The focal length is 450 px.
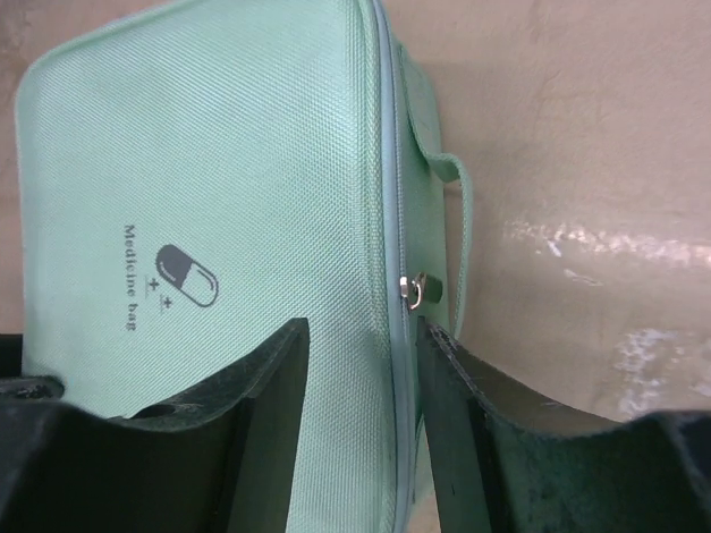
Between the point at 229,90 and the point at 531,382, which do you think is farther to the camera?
the point at 531,382

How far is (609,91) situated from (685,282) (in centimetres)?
9.5

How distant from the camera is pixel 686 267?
0.192 meters

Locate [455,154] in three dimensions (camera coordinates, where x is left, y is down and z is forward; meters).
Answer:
(-0.053, -0.059, 0.237)

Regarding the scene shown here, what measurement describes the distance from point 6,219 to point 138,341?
306 millimetres

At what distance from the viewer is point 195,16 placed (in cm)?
18.6

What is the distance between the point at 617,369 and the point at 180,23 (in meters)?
0.247

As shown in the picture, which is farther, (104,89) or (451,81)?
(451,81)

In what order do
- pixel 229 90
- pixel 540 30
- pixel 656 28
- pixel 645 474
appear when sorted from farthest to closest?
pixel 540 30, pixel 656 28, pixel 229 90, pixel 645 474

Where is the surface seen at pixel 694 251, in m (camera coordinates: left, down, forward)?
(-0.149, -0.007, 0.191)

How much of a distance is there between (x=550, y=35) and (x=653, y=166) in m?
0.082

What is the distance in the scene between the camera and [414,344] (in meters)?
0.160

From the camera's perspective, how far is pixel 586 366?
0.681ft

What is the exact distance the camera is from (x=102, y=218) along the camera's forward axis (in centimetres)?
22.1

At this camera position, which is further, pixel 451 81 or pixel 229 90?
pixel 451 81

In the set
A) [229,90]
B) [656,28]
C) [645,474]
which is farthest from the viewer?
[656,28]

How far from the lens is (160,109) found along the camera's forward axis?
0.198m

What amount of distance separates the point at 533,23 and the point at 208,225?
0.188 meters

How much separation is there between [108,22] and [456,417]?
1.359 ft

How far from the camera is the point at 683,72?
7.69 inches

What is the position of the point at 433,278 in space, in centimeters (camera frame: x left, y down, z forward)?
(-3.3, 0.5, 19.0)

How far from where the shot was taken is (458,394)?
0.275ft

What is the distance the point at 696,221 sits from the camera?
0.628 ft
